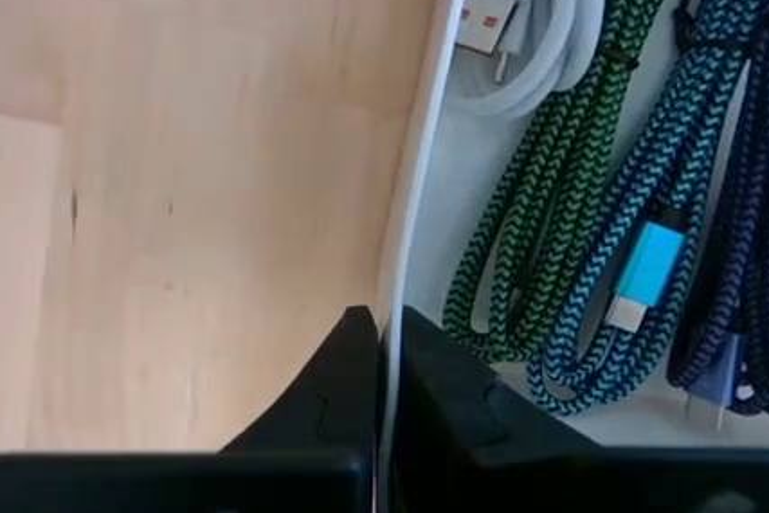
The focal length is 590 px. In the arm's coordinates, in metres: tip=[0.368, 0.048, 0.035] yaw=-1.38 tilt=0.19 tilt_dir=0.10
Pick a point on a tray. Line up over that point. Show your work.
Tray: pixel (472, 171)
Where the gripper would land: (365, 270)
Gap right in the image ≈ 0.024 m
Gap up in the image ≈ 0.027 m
Image right, in the arm's axes = (cos(yaw), sin(yaw)) = (cos(-1.38), sin(-1.38)) = (0.190, -0.982)
Image up, in the arm's axes = (-sin(yaw), cos(yaw)) = (0.982, 0.190)
Move = gap right × image right + gap up × image up = 0.024 × (0.190, -0.982) + 0.027 × (0.982, 0.190) = (0.031, -0.018) m
New position = tip + move = (0.368, 0.048) + (0.031, -0.018) = (0.399, 0.030) m
Distance to move = √(0.031² + (-0.018)²) = 0.036 m
Lined up to begin with (within 0.02 m)? 0.036 ≥ 0.02, so no
